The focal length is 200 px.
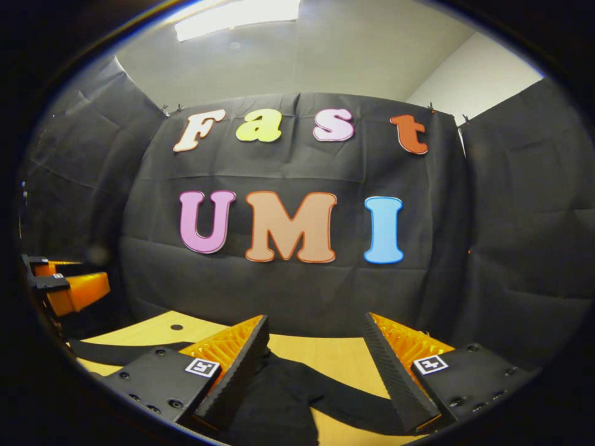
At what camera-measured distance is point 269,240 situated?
0.782 meters

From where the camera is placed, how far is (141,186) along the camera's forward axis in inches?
34.86

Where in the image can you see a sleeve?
(352, 402)

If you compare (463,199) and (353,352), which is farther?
(463,199)

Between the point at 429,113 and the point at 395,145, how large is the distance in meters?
0.523

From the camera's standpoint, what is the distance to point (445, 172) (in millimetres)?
799

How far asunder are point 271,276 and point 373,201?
1.756 feet

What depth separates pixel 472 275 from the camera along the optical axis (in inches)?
26.76

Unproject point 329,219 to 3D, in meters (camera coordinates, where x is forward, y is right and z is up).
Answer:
(0.781, 0.123, 0.017)

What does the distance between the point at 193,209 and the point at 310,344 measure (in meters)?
0.811

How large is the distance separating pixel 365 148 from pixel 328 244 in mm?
528

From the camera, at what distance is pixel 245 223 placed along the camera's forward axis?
809mm

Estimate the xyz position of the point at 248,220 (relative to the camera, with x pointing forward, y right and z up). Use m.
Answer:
(0.810, -0.196, 0.013)

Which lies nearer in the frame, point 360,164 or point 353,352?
point 353,352

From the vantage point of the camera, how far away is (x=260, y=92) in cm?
200.0

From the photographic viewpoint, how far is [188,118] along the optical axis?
0.955 meters

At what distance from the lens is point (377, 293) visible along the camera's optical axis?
71.1cm
